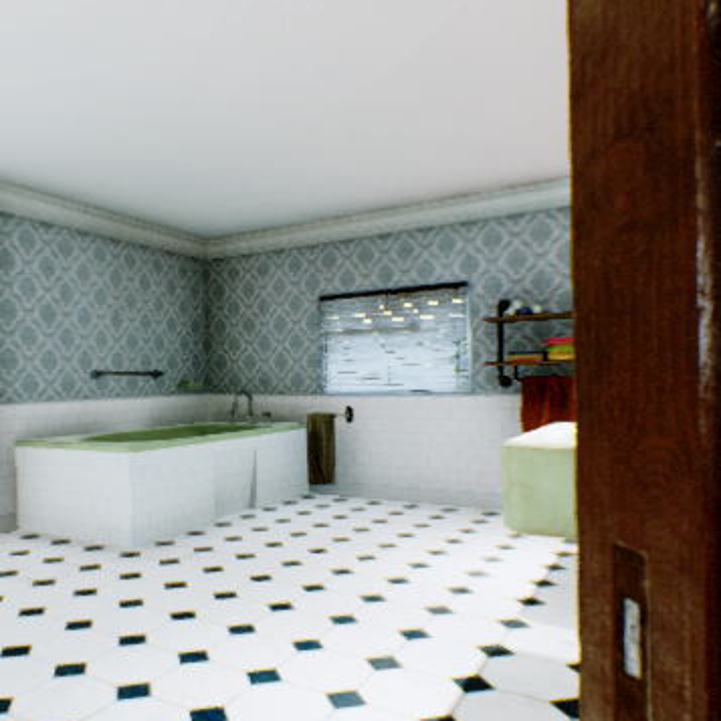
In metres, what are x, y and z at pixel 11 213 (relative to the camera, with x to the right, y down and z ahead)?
(-3.27, -1.37, 5.65)

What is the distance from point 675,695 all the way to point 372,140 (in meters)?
4.99

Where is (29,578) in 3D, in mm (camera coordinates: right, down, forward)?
(-2313, 1528, 4139)

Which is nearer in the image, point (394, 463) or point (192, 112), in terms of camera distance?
point (192, 112)

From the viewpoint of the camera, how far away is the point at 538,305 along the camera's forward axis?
6281 millimetres

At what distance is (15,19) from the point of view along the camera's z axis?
10.2 ft

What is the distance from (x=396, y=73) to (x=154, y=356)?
4.57 m

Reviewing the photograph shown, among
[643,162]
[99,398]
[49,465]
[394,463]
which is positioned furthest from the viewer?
[394,463]

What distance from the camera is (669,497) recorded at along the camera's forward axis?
0.62m

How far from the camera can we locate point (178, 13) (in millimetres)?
3215

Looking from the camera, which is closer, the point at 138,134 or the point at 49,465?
the point at 138,134

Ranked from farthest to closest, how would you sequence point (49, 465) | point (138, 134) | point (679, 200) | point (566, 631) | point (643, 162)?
1. point (49, 465)
2. point (138, 134)
3. point (566, 631)
4. point (643, 162)
5. point (679, 200)

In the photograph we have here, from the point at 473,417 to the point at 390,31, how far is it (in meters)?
4.21

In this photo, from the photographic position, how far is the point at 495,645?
333 centimetres

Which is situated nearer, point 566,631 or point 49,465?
point 566,631

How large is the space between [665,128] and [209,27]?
3323 mm

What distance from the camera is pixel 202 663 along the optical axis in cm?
295

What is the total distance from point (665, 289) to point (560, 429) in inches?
75.8

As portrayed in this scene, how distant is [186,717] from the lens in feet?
8.05

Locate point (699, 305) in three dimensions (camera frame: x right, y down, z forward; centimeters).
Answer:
(27, -4, 59)

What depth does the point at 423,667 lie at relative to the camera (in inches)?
119

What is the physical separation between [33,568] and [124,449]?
3.73ft

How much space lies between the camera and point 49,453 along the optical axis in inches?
214
